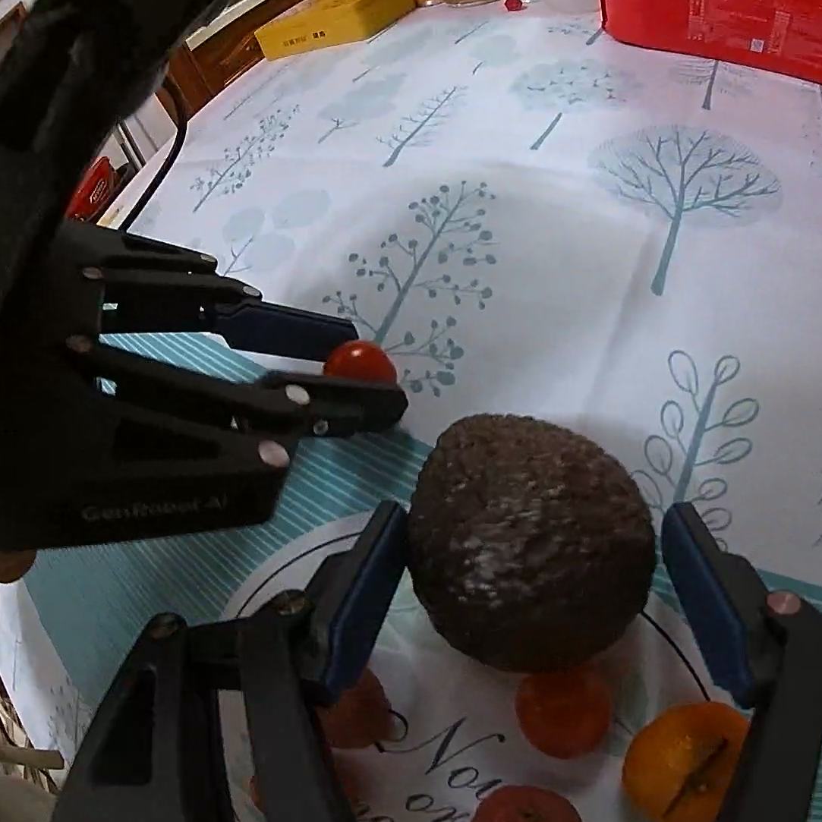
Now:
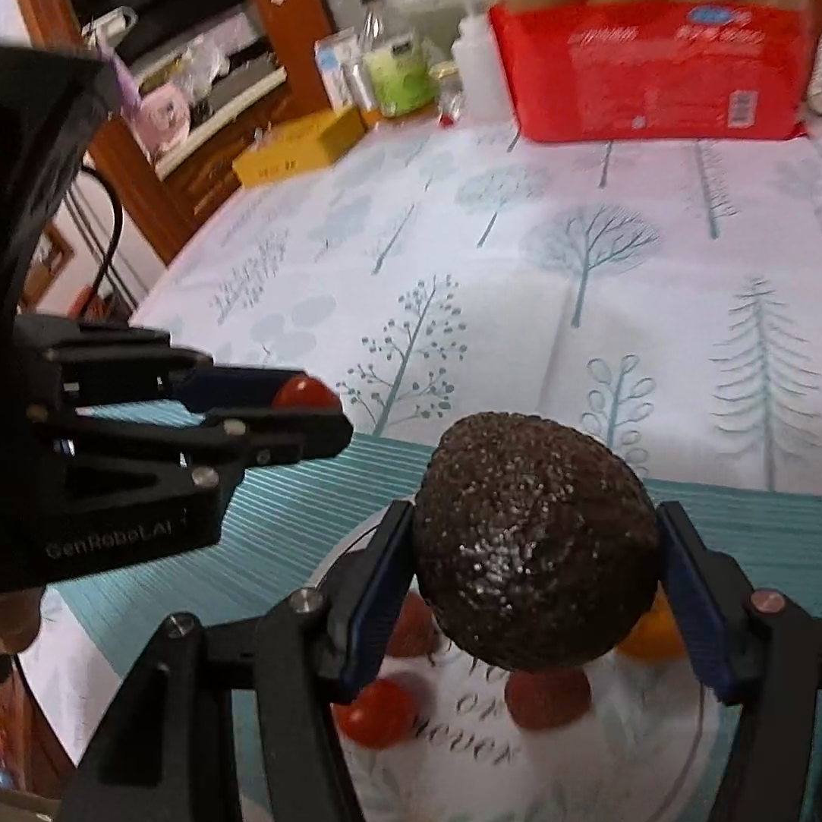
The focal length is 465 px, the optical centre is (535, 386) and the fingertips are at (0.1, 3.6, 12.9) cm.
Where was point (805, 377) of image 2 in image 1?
out of view
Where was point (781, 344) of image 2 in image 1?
out of view
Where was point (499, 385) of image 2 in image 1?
[531, 358]
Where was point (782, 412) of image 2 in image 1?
out of view
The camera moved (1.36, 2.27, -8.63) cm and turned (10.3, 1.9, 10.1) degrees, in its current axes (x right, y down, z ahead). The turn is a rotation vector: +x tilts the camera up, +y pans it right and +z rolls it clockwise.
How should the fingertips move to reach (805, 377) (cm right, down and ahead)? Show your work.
Match in image 1: out of view, so can't triangulate
Depth by eye ≈ 22.0 cm
Right of the camera ≈ 14.5 cm
Down from the camera ≈ -0.5 cm
From the fingertips = (right, down, depth) - fingertips = (14.5, -0.5, 22.0) - (0.1, 3.6, 12.9) = (14.4, -4.1, 9.1) cm
Between the fingers? no
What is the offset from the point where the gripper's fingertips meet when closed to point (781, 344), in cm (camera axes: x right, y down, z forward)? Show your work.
Match in image 1: out of view, so can't triangulate
Depth by eye ≈ 23.5 cm
Right of the camera ≈ 13.8 cm
Down from the camera ≈ -2.4 cm
From the fingertips = (right, down, depth) - fingertips = (13.8, -2.4, 23.5) - (0.1, 3.6, 12.9) = (13.7, -6.0, 10.6) cm
Between the fingers? no
